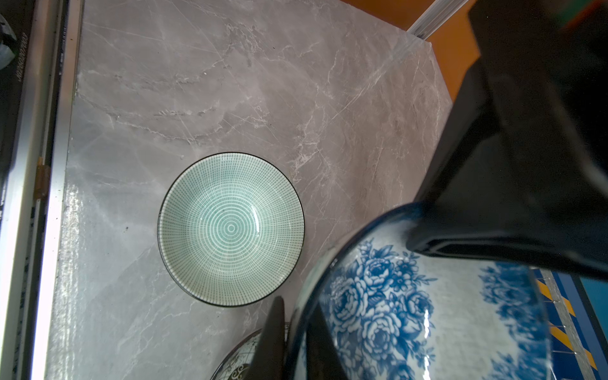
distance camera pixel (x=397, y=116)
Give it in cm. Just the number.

42.7

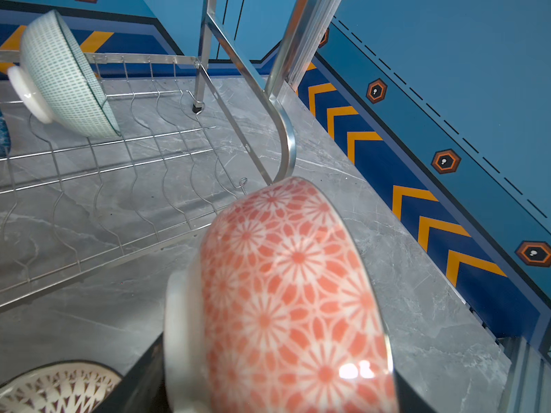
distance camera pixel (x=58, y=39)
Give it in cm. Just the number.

18.5

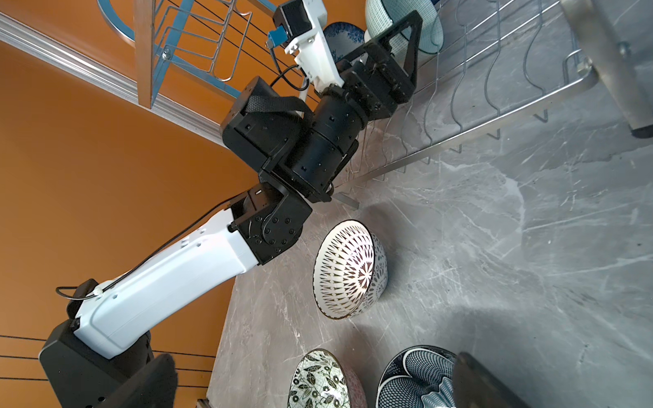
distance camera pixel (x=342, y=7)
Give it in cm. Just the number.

53.5

